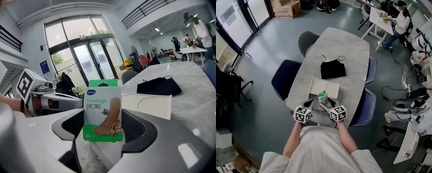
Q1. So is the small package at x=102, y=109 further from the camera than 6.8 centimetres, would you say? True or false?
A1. true

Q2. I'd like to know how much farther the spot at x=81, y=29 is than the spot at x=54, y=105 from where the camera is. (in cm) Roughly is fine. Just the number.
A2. 179

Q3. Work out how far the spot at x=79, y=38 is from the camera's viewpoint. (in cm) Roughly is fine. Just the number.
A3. 195

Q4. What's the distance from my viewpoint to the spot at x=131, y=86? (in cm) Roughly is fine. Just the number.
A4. 49

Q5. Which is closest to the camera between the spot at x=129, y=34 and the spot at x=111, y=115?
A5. spot at x=111, y=115

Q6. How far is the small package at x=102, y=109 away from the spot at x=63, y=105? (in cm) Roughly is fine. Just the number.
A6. 9

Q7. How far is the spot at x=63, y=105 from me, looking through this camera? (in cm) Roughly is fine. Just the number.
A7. 11

